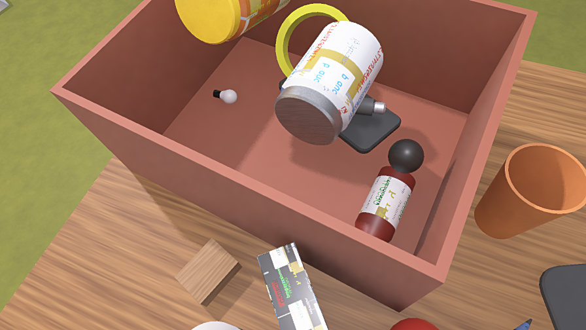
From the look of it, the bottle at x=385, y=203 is 41cm from the camera.
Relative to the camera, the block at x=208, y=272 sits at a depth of 41cm.
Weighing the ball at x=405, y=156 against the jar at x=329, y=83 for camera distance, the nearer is the jar.
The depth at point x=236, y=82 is 57cm.
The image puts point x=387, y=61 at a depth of 51cm.
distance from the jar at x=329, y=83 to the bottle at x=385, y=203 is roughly 17cm
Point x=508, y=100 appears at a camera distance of 52cm.
